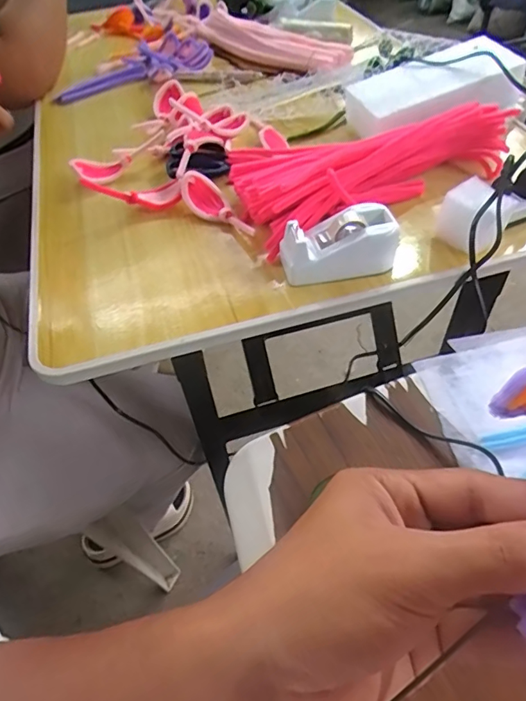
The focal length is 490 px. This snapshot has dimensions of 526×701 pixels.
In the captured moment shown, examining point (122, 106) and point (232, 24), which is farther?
point (232, 24)

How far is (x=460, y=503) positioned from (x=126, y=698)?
0.474ft

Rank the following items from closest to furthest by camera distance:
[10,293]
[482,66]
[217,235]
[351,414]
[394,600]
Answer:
[394,600]
[351,414]
[217,235]
[482,66]
[10,293]

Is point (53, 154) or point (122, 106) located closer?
point (53, 154)

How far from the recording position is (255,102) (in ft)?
2.193

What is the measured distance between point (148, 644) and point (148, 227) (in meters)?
0.421

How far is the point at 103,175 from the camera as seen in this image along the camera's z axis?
57.7 centimetres

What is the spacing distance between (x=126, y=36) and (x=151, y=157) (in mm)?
465

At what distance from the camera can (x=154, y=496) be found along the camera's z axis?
0.822 m

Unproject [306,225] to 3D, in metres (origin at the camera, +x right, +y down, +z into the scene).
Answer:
(0.043, -0.122, 0.475)

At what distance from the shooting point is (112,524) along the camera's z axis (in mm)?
823

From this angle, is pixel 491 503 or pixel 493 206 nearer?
pixel 491 503

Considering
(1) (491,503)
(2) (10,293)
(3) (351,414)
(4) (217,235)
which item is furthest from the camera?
(2) (10,293)

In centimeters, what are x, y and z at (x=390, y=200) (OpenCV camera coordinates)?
(13.4, -15.7, 51.2)

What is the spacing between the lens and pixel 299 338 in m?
1.282

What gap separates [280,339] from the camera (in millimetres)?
1277

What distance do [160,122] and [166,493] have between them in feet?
1.872

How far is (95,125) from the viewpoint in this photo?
659mm

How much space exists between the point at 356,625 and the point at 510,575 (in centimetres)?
5.2

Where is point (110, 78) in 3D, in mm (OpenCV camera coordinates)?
(-231, -413, 740)

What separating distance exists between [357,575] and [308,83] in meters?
0.646

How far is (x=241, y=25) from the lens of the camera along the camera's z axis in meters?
0.780

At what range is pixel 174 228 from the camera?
0.512m
